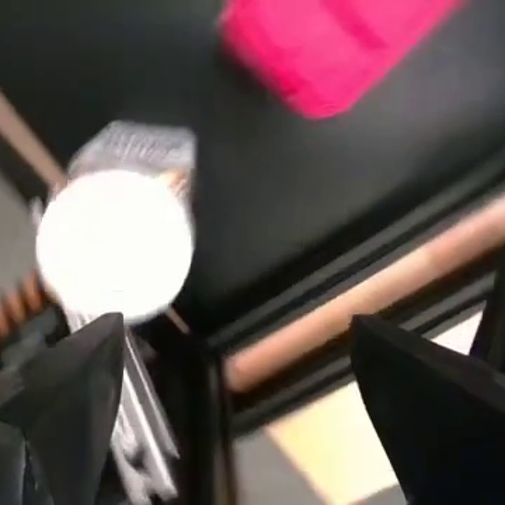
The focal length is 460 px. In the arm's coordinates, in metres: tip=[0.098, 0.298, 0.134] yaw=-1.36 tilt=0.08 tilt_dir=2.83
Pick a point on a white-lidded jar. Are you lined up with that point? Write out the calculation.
White-lidded jar: pixel (117, 239)
Spot straight below the gripper: (228, 179)
Gap right in the picture ~ -0.034 m
Gap up in the picture ~ 0.011 m, after correcting for the viewing angle (in raw pixels, the point is below the landing spot)
Picture right, in the arm's axes = (cos(yaw), sin(yaw)) = (cos(-1.36), sin(-1.36)) = (0.209, -0.978)
Picture up, in the arm's axes = (-sin(yaw), cos(yaw)) = (0.978, 0.209)
Move = gap right * picture right + gap up * picture up = -0.034 * (0.209, -0.978) + 0.011 * (0.978, 0.209) = (0.004, 0.036) m
Goal = tip + move = (0.098, 0.298) + (0.004, 0.036) = (0.102, 0.334) m
Length of the move = sqrt(0.004**2 + 0.036**2) = 0.036 m
Lined up (within 0.02 m)? 0.036 >= 0.02, so no
